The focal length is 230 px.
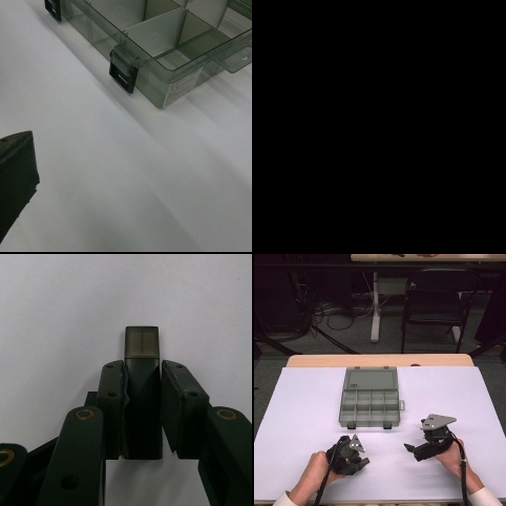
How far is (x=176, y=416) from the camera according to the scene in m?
0.077

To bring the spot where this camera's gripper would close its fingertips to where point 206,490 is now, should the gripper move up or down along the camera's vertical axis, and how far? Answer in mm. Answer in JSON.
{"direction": "down", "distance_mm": 33}

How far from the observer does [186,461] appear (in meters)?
0.110

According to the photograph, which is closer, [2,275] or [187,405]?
[187,405]

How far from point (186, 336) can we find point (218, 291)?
0.031m

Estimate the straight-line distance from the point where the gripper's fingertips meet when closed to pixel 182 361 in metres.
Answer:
0.022

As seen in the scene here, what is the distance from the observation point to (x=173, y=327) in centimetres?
11.7

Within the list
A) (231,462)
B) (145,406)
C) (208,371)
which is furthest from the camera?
(208,371)

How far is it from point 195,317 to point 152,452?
0.072 metres

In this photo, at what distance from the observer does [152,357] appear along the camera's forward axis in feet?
0.313

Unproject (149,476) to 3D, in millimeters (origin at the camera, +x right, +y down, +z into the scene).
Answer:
(11, 46, 108)

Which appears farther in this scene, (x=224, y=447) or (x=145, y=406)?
(x=145, y=406)

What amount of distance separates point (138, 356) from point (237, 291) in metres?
0.071

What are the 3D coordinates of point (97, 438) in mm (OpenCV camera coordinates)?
(-8, 15, 60)

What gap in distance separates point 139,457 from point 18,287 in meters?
0.105

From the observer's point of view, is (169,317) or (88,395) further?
(169,317)

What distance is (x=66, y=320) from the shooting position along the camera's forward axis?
11.6 centimetres

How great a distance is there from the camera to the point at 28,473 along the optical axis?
0.059 meters

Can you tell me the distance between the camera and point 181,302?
0.391 ft

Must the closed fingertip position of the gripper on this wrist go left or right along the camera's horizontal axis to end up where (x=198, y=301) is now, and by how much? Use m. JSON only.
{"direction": "right", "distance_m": 0.028}

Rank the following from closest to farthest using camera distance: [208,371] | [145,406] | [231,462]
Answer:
1. [231,462]
2. [145,406]
3. [208,371]

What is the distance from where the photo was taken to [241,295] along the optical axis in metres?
0.121

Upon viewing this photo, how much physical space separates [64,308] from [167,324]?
0.054 metres

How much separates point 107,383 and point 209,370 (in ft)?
0.194

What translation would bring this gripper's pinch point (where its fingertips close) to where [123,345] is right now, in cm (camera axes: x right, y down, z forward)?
(-1.2, -1.9, 0.4)

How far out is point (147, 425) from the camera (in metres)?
0.092

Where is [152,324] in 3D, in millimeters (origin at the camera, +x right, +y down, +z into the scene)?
(14, -28, 117)
